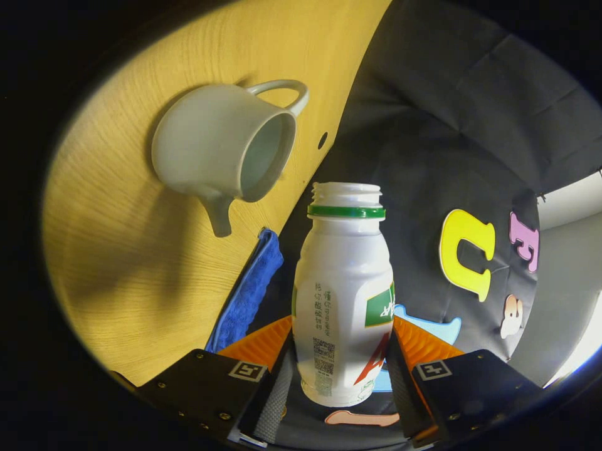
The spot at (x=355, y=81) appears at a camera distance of 45 cm.
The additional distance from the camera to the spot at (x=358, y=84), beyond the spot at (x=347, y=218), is 37 cm.
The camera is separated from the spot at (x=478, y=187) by 50 cm.
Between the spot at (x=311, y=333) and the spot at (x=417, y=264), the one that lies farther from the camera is the spot at (x=417, y=264).
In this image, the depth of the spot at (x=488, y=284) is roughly 43 cm.
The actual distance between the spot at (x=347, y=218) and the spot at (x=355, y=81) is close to 65 cm.
